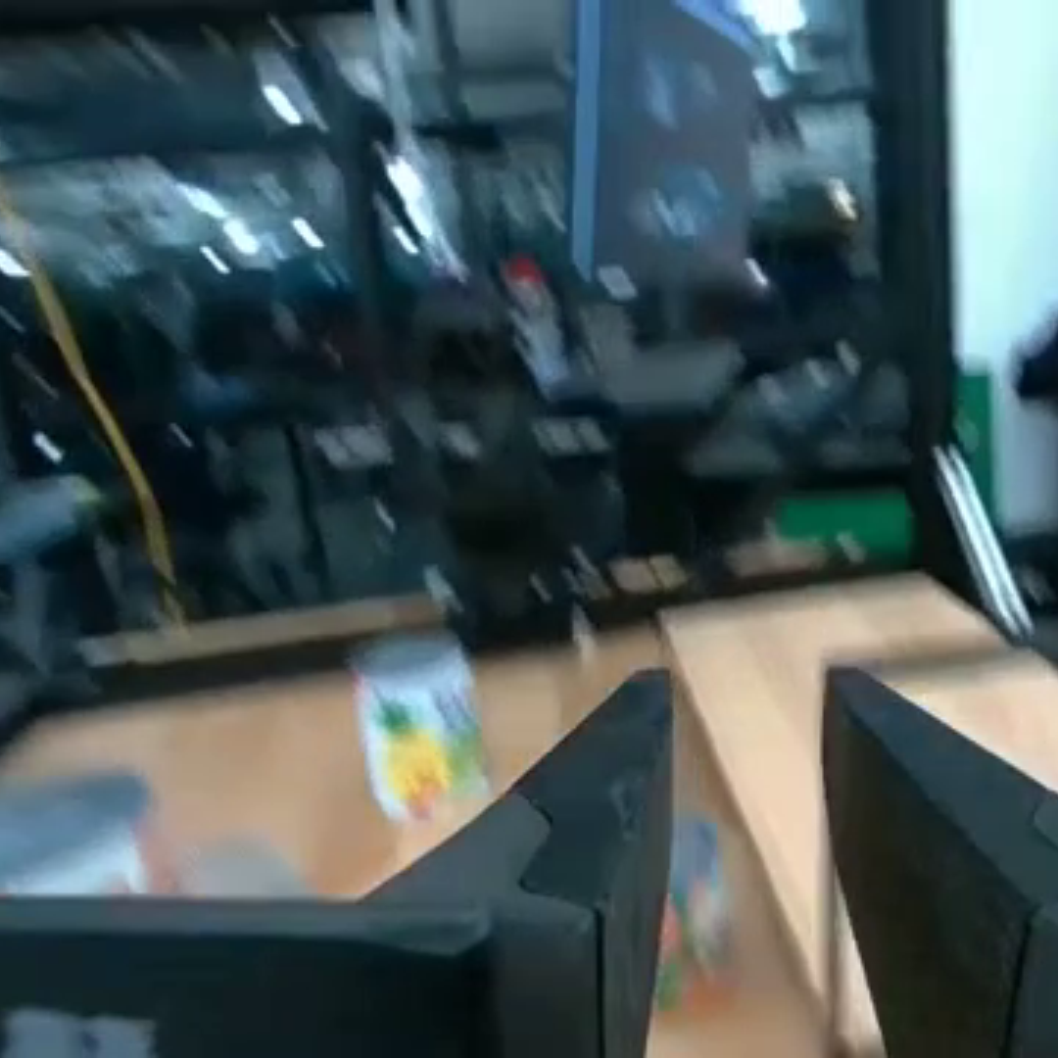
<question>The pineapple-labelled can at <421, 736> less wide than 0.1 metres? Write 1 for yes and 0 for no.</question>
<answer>1</answer>
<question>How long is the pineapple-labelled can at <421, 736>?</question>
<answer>0.099 metres</answer>
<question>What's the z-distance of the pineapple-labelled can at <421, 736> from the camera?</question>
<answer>0.520 metres</answer>
